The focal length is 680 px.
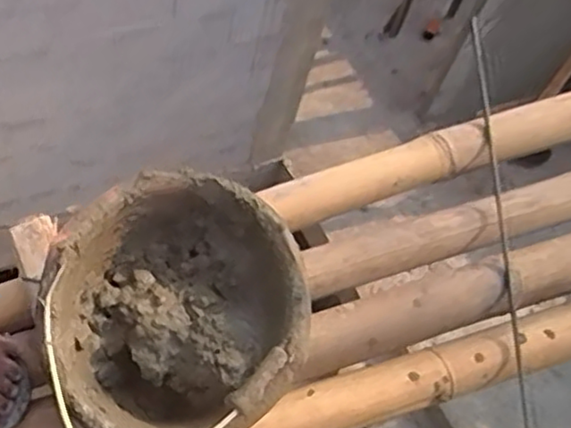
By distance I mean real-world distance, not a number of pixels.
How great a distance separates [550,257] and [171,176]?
1.955ft

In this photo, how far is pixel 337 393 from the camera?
0.899m

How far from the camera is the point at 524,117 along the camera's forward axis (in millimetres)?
1164

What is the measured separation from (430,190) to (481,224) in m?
0.092

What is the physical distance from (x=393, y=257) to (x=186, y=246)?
0.323 m

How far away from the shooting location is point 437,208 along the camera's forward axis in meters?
1.021

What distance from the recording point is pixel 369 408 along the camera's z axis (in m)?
0.901

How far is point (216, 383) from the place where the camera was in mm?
704

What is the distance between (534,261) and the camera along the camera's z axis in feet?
3.439

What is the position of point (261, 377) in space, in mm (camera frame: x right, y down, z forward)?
(-24, 162, 662)

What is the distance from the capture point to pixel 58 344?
65.3cm

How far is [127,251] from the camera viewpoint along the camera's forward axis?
79.4cm

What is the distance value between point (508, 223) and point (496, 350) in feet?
0.606

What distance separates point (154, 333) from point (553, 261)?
61.9 cm

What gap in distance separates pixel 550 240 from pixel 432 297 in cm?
23.8

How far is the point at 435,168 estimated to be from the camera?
1032 millimetres

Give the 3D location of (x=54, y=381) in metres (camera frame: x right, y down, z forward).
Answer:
(-0.223, 0.161, 0.622)

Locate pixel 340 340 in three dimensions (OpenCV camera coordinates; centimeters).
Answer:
(7.1, 17.2, 92.3)
